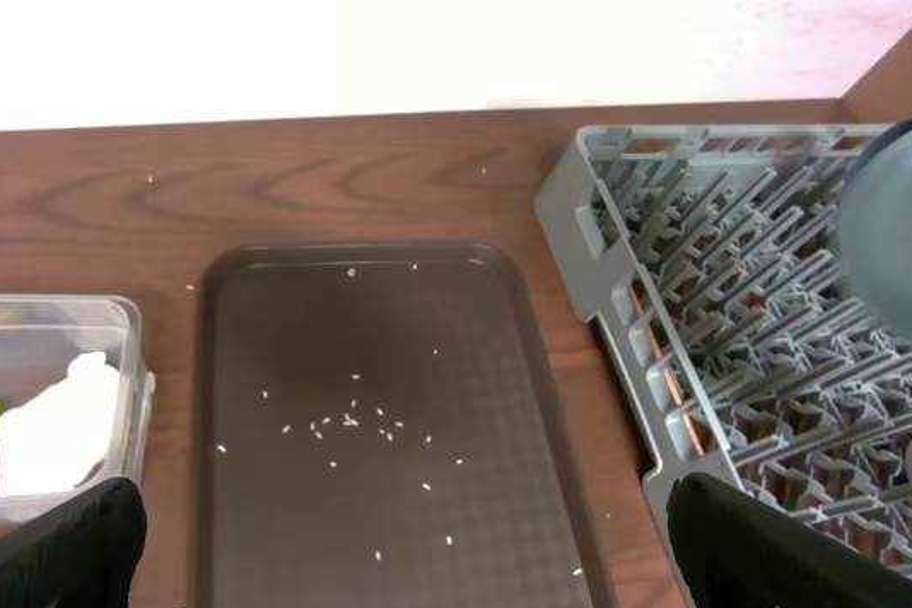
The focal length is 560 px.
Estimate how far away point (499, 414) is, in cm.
47.6
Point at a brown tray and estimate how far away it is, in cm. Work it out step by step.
Position in the image: (417, 325)
Edges: (197, 429), (562, 429)
Size in pixels = 562 - 197 = 365 px
True size ≈ 30.0 cm
Distance = focal length × true size / size in pixels = 560 × 30.0 / 365 = 46.0 cm
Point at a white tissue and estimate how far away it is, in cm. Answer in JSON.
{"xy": [53, 434], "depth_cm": 38.2}
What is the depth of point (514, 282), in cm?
54.6
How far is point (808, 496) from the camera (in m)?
0.480
